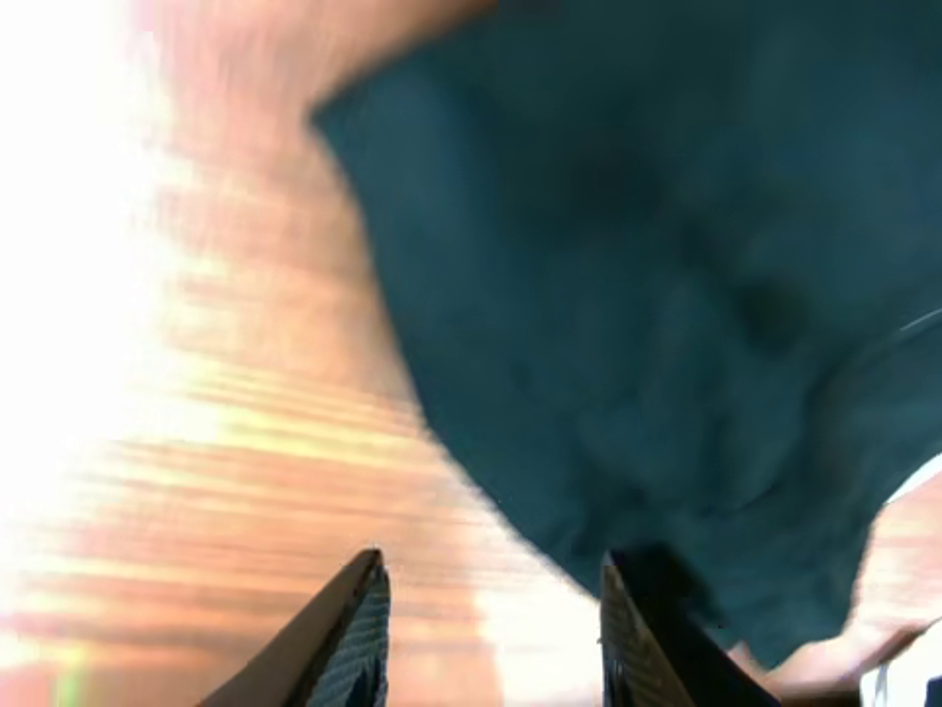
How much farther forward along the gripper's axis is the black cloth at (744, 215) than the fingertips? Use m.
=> Something like 0.119 metres.
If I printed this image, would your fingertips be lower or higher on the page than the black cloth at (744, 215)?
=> In the image, the fingertips appear lower than the black cloth at (744, 215).
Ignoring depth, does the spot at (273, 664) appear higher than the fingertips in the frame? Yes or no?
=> No.
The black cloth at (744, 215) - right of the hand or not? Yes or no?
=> yes
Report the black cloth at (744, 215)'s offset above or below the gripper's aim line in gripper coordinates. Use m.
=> The gripper should go 0.026 metres up.
